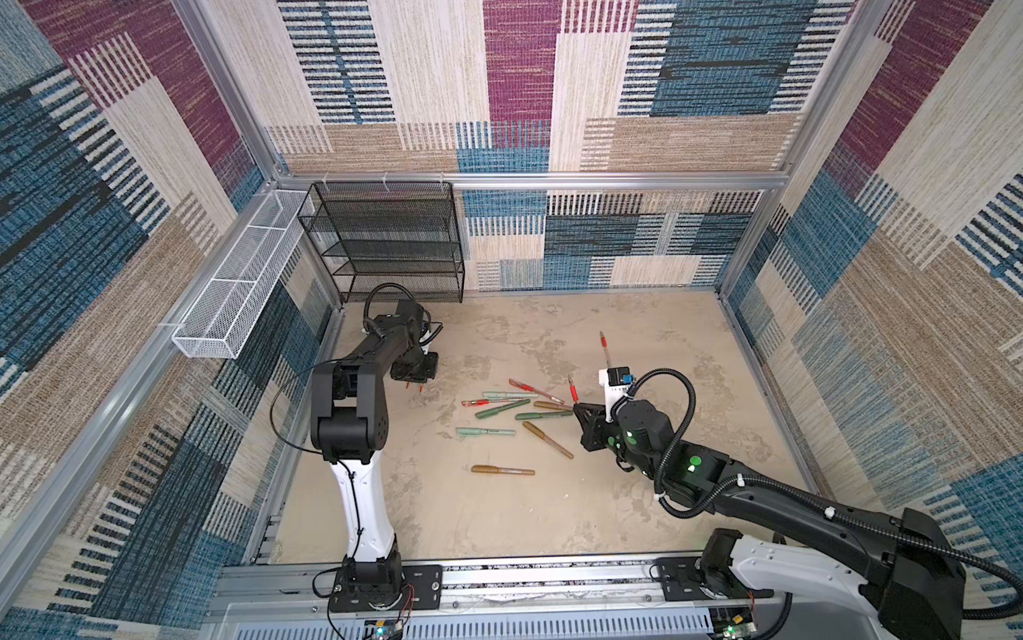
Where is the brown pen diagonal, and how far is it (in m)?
(543, 436), 0.928 m
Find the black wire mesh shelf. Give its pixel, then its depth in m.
(380, 241), 1.111 m
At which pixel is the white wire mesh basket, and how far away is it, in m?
(220, 319), 0.720 m
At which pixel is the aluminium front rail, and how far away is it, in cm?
(241, 604), 73.9 cm
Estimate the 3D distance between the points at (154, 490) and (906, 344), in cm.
124.9
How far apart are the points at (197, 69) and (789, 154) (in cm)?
122.1
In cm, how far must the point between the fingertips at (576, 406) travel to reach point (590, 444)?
11.0
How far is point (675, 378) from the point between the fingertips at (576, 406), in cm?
20.9
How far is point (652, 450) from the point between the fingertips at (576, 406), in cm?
21.6
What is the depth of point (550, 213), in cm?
106.0
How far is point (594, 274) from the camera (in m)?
1.231
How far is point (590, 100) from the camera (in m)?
0.838
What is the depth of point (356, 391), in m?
0.564
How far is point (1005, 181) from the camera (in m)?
0.539
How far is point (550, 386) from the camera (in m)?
1.025
